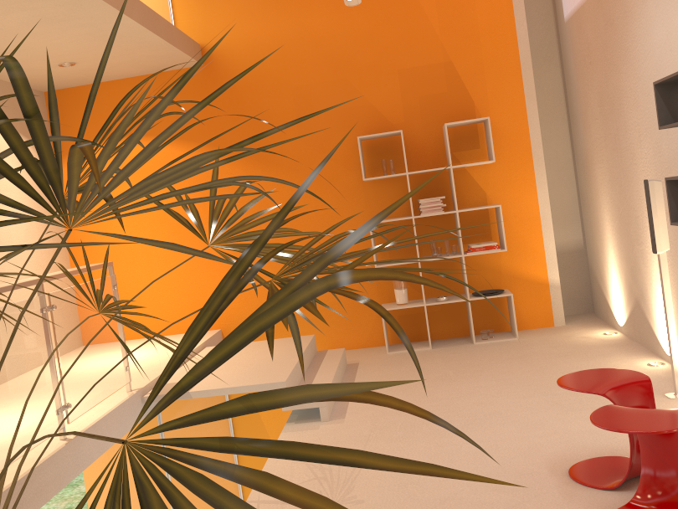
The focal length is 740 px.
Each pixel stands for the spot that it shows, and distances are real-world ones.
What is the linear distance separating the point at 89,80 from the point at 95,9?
235 centimetres

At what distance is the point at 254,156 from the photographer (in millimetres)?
7194

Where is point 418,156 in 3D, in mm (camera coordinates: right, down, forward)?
(757, -934, 7058)

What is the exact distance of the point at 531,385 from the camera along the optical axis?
5.21 m

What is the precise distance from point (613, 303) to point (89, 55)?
16.3 ft

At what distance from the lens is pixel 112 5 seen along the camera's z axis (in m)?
4.90

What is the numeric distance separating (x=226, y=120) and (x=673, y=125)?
14.4ft

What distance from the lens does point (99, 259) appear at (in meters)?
7.41

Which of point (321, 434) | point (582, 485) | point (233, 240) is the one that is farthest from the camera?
point (321, 434)

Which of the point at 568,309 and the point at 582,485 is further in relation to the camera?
the point at 568,309

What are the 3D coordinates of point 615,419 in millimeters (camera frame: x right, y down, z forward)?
(1074, 639, 2956)

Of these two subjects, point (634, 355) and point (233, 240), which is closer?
point (233, 240)

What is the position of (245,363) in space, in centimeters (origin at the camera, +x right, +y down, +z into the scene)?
(-72, 84, 574)

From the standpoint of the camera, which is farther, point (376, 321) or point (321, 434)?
point (376, 321)

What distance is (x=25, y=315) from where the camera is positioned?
148 inches

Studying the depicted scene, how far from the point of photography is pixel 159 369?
5701mm

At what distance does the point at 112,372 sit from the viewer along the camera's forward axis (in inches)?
187

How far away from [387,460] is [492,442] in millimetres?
3446

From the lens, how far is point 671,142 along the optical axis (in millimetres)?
4668

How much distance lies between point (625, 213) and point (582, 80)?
139cm

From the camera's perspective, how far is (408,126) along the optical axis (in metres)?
7.04

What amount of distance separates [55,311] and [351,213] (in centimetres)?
358

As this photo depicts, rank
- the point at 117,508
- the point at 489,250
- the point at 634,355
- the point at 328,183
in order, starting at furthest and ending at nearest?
the point at 328,183 → the point at 489,250 → the point at 634,355 → the point at 117,508
